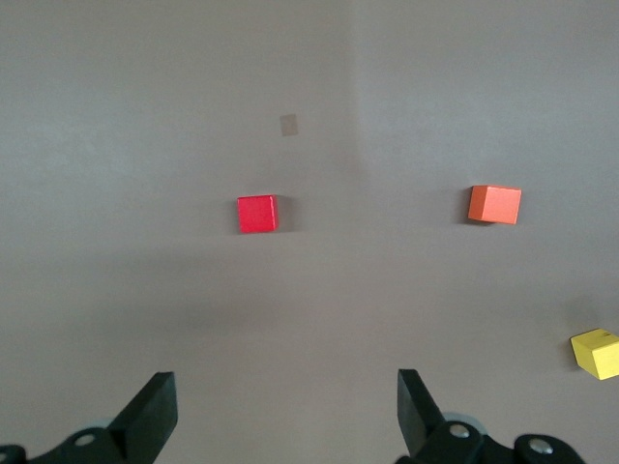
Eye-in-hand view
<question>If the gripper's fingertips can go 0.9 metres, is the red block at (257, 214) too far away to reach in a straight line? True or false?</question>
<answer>false</answer>
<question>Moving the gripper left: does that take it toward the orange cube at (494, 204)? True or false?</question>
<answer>false</answer>
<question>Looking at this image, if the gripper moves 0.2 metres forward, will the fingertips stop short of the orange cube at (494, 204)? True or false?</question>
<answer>true</answer>
